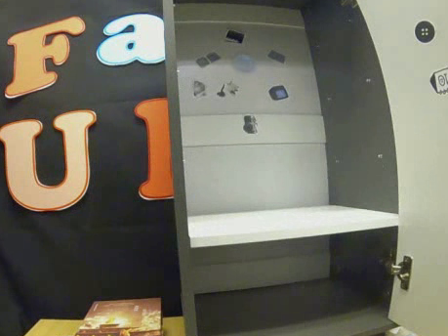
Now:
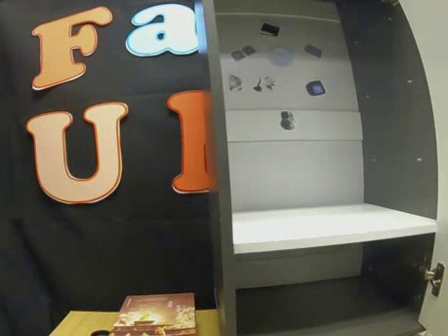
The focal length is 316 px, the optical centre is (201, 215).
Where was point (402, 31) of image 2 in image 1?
[360, 31]
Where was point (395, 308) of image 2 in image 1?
[365, 305]
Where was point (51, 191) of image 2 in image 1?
[20, 199]
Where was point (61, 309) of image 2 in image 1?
[30, 317]
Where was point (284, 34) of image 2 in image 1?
[248, 41]
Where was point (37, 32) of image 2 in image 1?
[12, 41]
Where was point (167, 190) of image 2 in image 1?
[134, 197]
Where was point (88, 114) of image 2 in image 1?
[57, 122]
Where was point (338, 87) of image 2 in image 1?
[301, 91]
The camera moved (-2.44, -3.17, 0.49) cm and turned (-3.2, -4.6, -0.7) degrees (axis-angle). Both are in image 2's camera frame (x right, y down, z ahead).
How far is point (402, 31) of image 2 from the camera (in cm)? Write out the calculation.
Match in image 1: (360, 31)
Lens distortion: too large to triangulate
Estimated depth ≈ 39.3 cm
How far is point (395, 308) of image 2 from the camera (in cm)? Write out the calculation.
Match in image 1: (365, 305)
Lens distortion: too large to triangulate
Estimated depth ≈ 49.9 cm
